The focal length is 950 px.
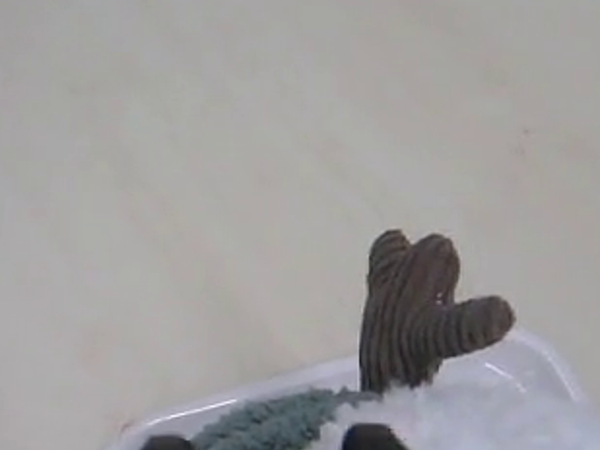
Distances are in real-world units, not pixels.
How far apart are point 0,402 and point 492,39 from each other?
319 mm

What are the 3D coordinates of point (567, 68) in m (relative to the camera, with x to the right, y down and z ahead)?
(0.139, -0.081, 0.518)

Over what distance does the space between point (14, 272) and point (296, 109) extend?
16.3 centimetres

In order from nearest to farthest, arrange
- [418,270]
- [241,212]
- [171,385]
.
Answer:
[418,270], [171,385], [241,212]

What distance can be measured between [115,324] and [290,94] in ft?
0.523

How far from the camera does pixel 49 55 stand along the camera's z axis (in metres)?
0.494

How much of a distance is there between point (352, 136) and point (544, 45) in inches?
4.97

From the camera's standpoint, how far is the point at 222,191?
449mm

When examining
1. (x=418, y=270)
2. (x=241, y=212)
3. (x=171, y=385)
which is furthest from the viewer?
(x=241, y=212)

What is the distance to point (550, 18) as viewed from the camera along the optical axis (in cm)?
54.1

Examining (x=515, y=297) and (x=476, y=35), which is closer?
(x=515, y=297)

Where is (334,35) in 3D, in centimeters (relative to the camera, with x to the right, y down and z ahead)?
(1.8, -10.1, 52.0)

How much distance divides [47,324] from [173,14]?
20.2 centimetres

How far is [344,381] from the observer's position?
0.394 metres

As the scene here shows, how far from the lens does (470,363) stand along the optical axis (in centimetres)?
40.5

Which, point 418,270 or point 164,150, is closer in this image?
point 418,270

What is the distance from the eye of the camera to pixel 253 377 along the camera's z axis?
1.284ft

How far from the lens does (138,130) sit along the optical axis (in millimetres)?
468

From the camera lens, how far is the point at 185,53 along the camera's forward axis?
1.650ft

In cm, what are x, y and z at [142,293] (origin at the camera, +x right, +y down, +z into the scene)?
(-6.8, 3.0, 41.1)

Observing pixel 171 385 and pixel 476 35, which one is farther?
pixel 476 35

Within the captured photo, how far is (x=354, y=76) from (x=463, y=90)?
5.6 centimetres

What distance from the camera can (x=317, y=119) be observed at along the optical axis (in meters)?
0.482
